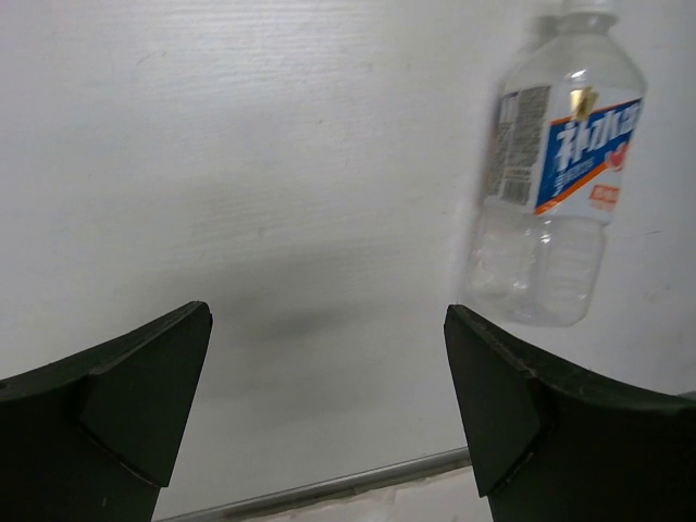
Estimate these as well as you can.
Quick one: the spot at pixel 434,409 or the spot at pixel 564,158, which is farther out from the camera? Reply in plain English.
=> The spot at pixel 434,409 is further.
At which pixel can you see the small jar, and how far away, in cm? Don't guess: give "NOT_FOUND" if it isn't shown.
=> NOT_FOUND
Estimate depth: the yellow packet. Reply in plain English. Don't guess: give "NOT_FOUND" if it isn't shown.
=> NOT_FOUND
Find the distance between the spot at pixel 281,247 and the camera. Reply in plain English.
=> That's 27.7 cm.
Find the blue-white-label bottle and give the pixel. Don't guess: give "NOT_FOUND" if it isn't shown.
=> 555,175
